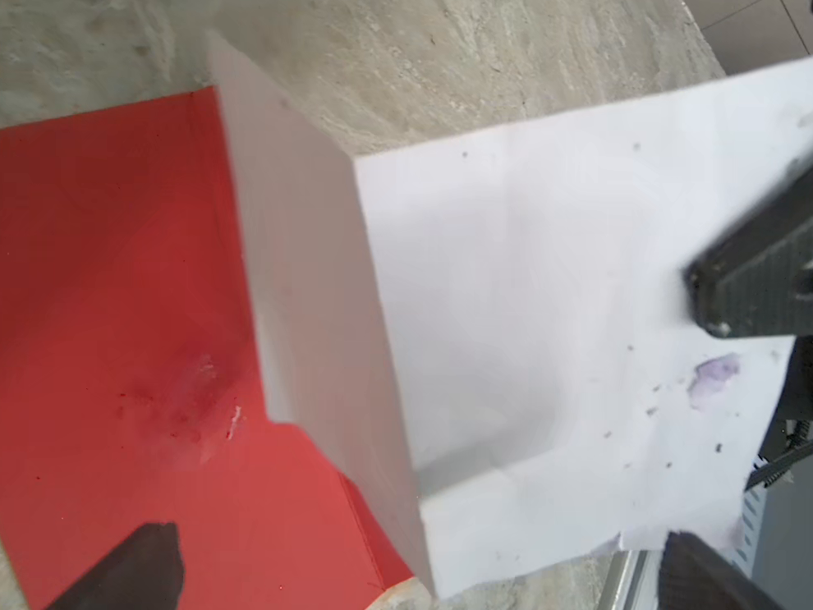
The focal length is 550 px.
Prompt: How much does the wrist need to advance for the fingertips to be even with the envelope seen at (70, 290)? Roughly is fine.
Response: 11 cm.

Prompt: Which way should I jog the tool to line it up with the envelope seen at (70, 290), left or right?
Response: Left.

